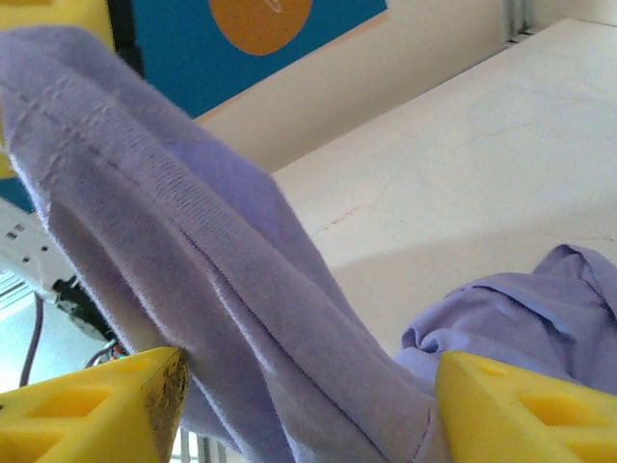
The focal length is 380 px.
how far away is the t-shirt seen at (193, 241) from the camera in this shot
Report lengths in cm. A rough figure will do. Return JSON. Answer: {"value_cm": 7}
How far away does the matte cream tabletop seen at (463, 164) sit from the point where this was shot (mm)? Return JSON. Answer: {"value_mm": 489}
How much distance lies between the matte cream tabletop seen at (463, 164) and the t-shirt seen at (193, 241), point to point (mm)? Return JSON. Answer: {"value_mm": 482}
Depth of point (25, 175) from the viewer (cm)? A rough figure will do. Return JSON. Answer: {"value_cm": 6}
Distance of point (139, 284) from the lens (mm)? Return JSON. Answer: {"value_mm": 80}
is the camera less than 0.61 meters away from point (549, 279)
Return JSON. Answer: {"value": true}
